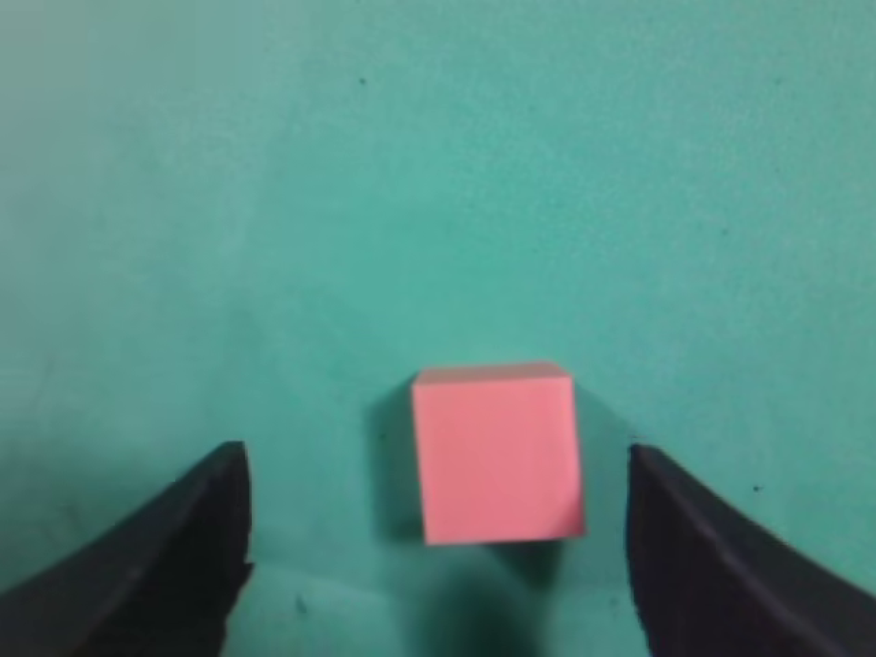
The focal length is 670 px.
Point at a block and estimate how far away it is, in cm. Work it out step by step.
Location: (496, 453)
Edge pixels: (417, 458), (580, 449)
Size in pixels = √((580 − 417)² + (458 − 449)²) = 163 px
Actual size ≈ 3.4 cm
Depth = focal length × actual size ÷ size in pixels = 670 × 3.4 ÷ 163 = 14.0 cm
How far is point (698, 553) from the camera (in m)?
0.091
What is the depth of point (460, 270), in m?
0.171
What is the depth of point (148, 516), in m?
0.089
